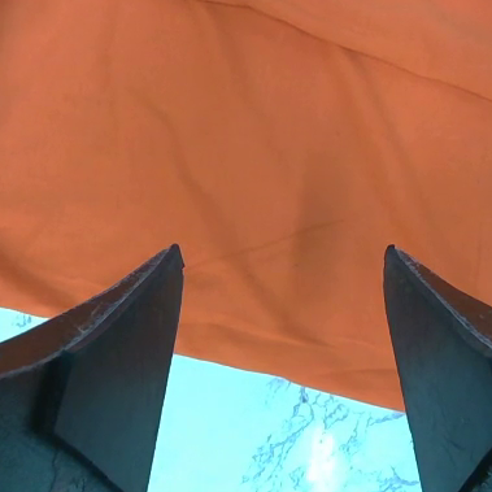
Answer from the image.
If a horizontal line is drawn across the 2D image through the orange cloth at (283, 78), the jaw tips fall below it.
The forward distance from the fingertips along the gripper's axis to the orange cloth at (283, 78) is 152 millimeters.
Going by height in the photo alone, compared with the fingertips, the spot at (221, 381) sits lower.
